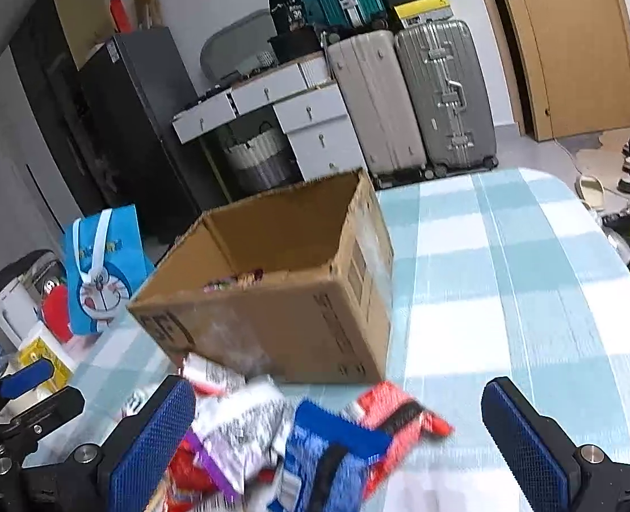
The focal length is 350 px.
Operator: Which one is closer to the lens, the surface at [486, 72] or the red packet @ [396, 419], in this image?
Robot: The red packet @ [396, 419] is closer to the camera.
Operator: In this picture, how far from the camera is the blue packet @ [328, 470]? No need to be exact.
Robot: 0.14 m.
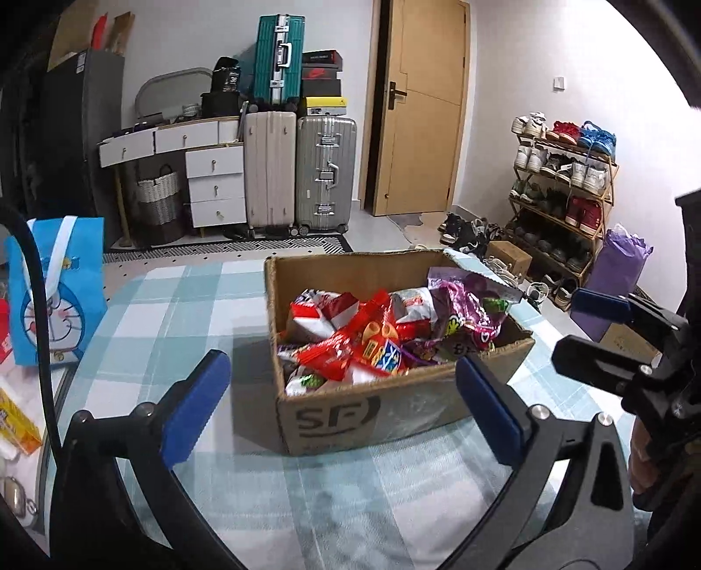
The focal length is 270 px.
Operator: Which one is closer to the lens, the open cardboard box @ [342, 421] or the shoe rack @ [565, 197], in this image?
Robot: The open cardboard box is closer to the camera.
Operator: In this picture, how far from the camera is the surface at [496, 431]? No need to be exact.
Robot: 0.06 m.
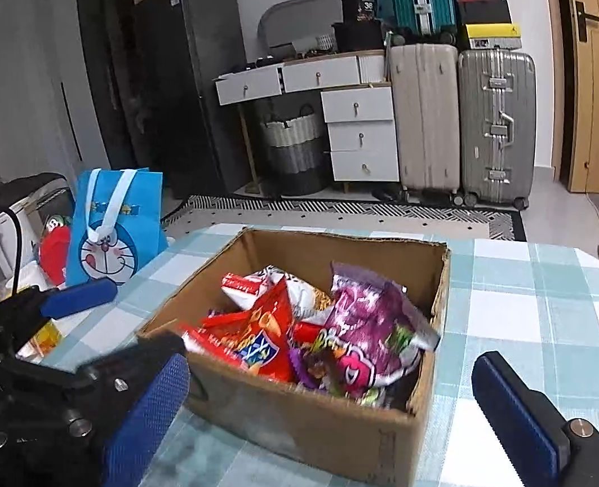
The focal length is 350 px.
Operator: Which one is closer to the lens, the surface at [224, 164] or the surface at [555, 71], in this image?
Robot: The surface at [555, 71] is closer to the camera.
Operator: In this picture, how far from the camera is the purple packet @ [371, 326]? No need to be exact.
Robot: 0.17 m.
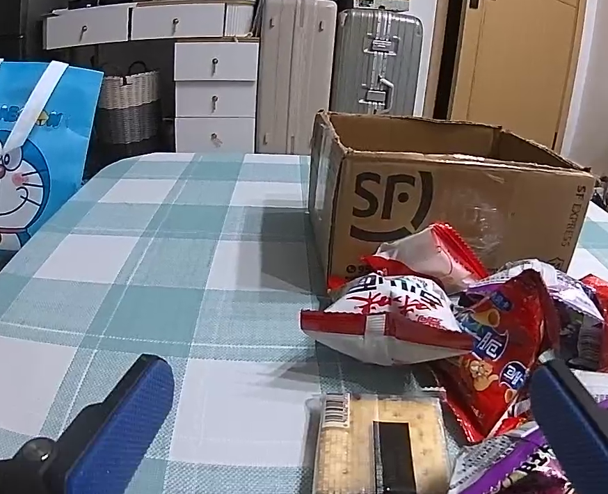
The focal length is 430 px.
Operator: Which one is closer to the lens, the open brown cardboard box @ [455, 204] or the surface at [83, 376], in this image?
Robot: The surface at [83, 376] is closer to the camera.
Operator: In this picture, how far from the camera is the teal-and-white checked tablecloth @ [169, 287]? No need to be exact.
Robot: 0.37 m.
